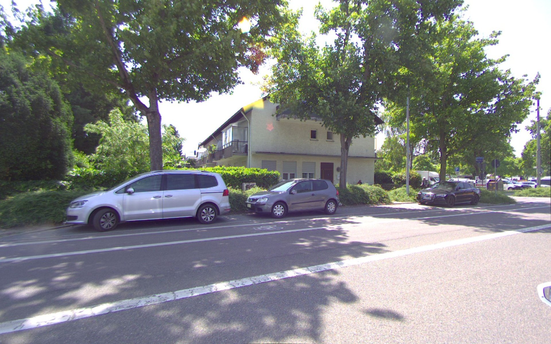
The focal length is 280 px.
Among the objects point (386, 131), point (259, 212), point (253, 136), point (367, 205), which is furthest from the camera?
point (386, 131)

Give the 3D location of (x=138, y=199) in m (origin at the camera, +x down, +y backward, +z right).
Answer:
(0.73, -8.27, -4.07)

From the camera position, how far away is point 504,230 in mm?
7681

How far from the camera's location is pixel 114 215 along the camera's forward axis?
322 inches

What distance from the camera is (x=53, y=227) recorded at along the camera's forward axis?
8142 mm

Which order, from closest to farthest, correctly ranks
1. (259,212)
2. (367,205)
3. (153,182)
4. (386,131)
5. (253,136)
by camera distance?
(153,182), (259,212), (367,205), (253,136), (386,131)

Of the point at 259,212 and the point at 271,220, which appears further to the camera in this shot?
the point at 259,212

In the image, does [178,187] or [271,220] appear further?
[271,220]

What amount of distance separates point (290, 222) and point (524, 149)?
46.3 meters

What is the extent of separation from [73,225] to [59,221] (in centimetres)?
89

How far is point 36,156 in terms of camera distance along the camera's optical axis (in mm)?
12257

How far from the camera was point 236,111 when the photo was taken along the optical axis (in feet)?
78.7

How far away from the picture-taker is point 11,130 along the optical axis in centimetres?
1147

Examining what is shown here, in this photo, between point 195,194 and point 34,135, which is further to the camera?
point 34,135

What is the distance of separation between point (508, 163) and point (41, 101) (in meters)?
83.0

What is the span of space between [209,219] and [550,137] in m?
39.9

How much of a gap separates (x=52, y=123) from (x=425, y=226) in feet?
50.6

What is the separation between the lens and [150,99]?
1149 cm

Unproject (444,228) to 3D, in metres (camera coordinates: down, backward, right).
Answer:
(1.49, -7.95, 4.68)

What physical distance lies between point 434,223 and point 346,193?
6.87 meters

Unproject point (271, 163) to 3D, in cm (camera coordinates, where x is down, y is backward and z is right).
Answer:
(-81, -2299, -48)

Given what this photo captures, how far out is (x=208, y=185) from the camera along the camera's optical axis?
931cm

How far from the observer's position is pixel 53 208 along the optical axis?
358 inches
